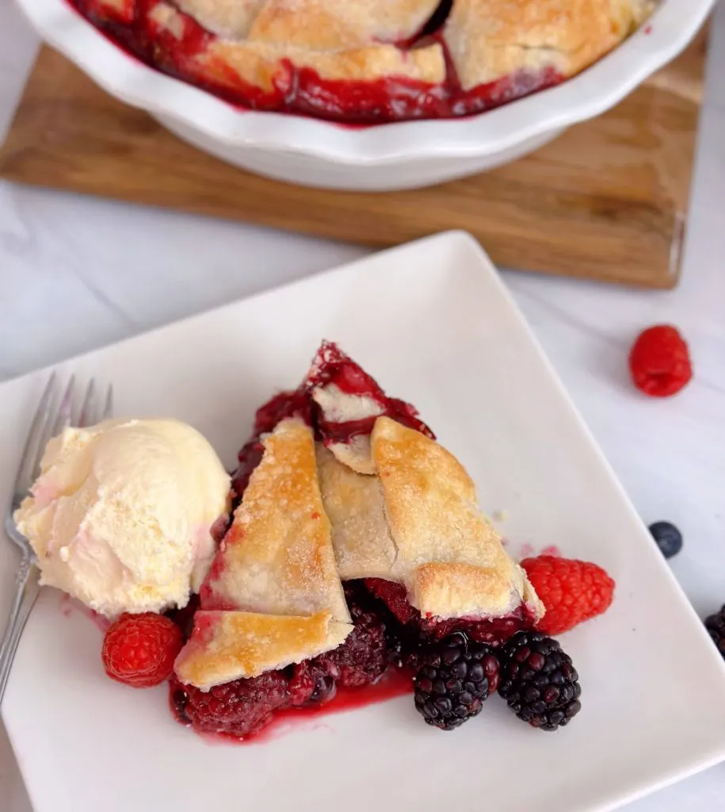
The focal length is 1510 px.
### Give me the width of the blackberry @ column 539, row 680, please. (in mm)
18 millimetres

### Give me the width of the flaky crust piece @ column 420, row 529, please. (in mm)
40 millimetres

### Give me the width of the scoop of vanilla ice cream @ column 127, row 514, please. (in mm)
53 millimetres

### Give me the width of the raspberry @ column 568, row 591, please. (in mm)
20 millimetres

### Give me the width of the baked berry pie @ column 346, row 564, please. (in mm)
90 millimetres

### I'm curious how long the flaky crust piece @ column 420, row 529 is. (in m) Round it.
0.07 metres

